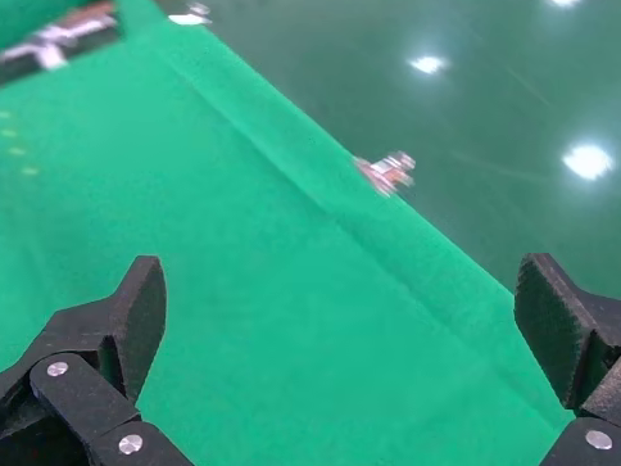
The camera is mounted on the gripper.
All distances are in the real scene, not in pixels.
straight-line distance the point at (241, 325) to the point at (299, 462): 16.0 cm
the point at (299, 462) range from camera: 50.9 cm
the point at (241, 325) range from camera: 60.6 cm
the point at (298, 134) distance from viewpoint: 79.0 cm
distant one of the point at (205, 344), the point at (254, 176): The point at (254, 176)
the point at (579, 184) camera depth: 66.9 cm
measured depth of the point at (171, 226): 71.0 cm
